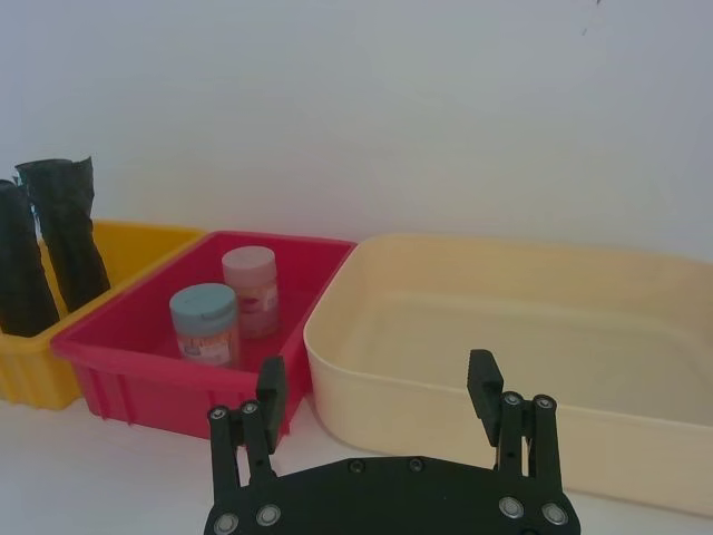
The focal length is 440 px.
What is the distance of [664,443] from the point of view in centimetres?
23.7

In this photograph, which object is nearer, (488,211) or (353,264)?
(353,264)

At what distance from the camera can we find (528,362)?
0.400 metres

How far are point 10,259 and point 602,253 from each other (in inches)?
20.99

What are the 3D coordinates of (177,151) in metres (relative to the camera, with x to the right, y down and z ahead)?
(-0.221, -0.143, 0.533)

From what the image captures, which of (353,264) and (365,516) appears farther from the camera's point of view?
(353,264)

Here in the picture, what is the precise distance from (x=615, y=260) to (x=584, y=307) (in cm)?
5.7

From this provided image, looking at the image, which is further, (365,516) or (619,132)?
(619,132)

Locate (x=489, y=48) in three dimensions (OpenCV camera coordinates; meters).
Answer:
(0.126, -0.210, 0.417)

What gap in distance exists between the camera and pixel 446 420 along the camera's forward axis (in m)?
0.265

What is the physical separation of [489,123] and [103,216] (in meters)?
0.511

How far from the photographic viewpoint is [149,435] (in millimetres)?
319

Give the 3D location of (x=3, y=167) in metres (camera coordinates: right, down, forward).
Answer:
(-0.484, -0.136, 0.592)

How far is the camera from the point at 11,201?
33.1 cm

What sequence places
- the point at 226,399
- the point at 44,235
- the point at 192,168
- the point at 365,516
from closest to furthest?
the point at 365,516 < the point at 226,399 < the point at 44,235 < the point at 192,168

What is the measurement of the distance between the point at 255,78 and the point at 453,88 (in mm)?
214

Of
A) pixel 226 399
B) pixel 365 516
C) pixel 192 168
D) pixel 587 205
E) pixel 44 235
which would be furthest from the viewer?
pixel 192 168

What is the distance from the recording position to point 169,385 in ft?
0.959

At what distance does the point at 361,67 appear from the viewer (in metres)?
0.451

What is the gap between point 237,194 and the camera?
1.779 ft

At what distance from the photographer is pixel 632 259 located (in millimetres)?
443

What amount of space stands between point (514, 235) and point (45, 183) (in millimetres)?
460

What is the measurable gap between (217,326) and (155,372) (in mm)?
54
